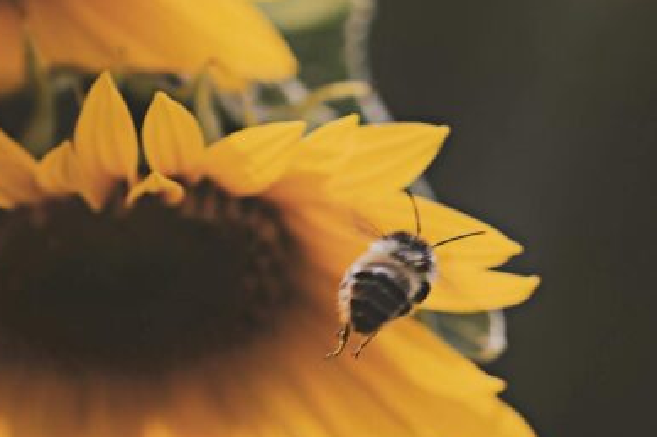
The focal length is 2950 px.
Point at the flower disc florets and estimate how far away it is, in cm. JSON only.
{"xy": [124, 280], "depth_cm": 35.1}
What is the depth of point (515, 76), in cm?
46.1
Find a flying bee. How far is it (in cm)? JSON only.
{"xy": [387, 282], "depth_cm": 29.9}
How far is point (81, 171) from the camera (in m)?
0.305
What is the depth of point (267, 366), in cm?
35.0
